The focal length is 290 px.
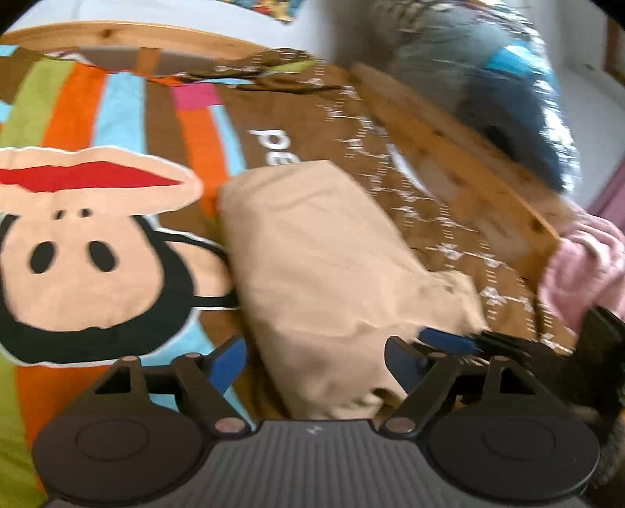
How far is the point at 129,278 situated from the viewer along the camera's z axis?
22.7 centimetres

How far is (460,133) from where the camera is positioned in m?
0.538

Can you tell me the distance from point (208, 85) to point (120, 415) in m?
0.639

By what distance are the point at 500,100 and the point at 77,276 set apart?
0.702m

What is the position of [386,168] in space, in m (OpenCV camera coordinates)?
(0.144, -0.209, 0.556)

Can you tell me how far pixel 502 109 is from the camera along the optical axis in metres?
0.417

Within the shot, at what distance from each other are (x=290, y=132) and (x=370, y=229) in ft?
0.991

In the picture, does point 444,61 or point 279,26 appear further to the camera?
point 279,26

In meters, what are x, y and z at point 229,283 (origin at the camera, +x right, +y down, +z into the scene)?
(-0.088, 0.012, 0.282)

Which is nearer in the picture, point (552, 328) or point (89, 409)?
point (89, 409)

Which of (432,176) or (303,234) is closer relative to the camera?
(303,234)

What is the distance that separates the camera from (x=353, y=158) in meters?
0.533

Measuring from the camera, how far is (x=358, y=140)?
1.799 ft

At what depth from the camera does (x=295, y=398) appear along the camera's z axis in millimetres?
205

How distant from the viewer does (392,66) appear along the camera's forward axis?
0.584 metres

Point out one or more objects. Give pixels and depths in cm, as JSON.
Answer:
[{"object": "soft tan folded garment", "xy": [332, 281], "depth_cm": 26.5}]

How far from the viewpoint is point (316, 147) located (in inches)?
20.49

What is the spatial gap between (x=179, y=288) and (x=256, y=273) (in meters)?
0.074
